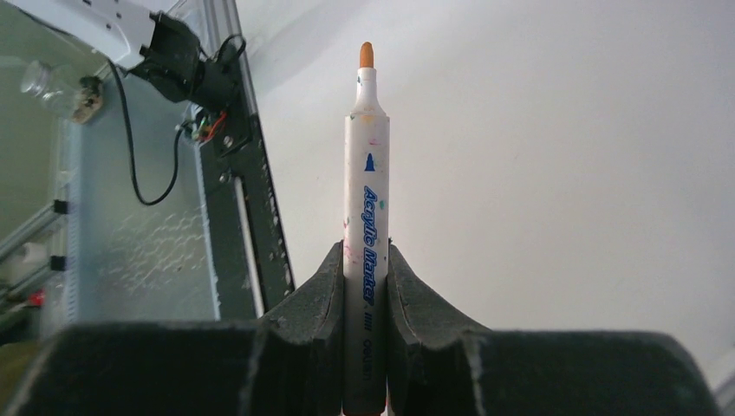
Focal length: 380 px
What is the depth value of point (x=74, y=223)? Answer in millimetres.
726 mm
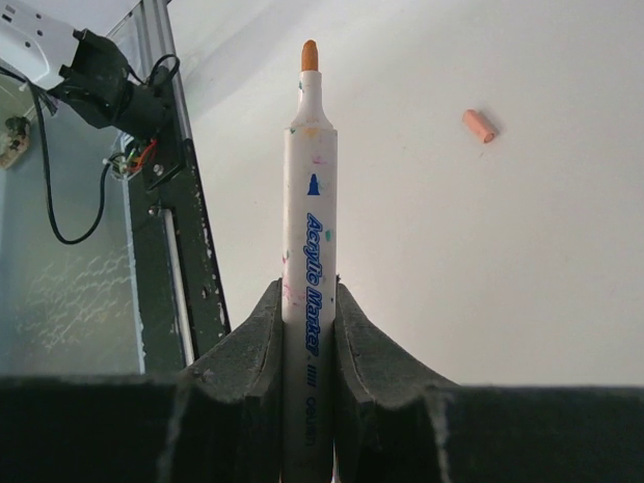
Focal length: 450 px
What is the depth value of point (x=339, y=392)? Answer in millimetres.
90 mm
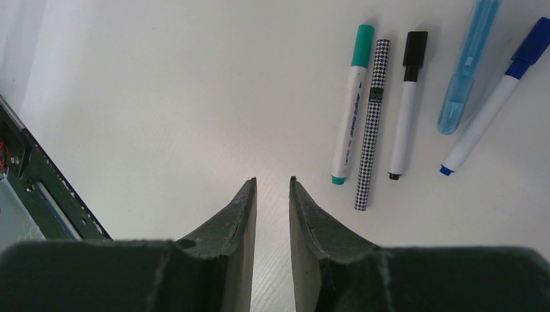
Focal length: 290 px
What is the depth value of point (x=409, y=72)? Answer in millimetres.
202 mm
